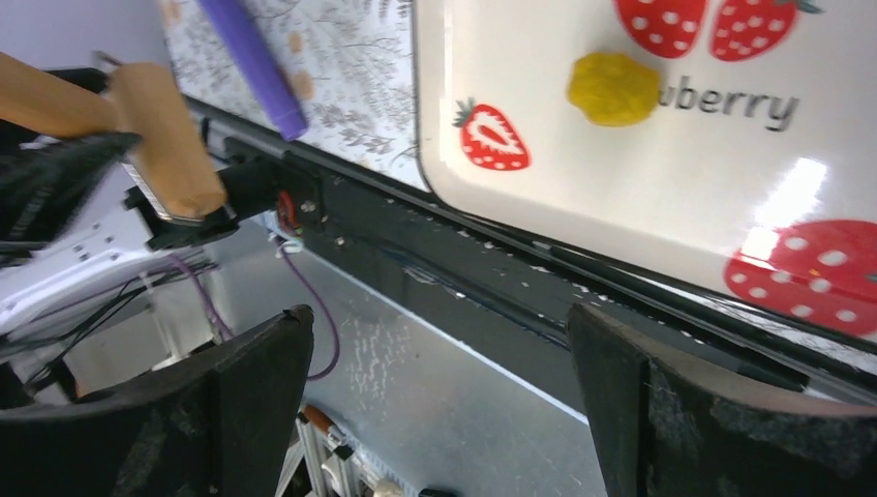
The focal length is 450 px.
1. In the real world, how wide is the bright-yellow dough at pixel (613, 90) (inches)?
1.8 inches
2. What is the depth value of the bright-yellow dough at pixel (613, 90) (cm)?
23.1 centimeters
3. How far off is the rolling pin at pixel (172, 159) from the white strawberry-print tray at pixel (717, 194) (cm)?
31.3 centimeters
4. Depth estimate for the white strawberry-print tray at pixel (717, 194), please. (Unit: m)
0.244 meters
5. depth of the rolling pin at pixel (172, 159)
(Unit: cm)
26.4 centimeters
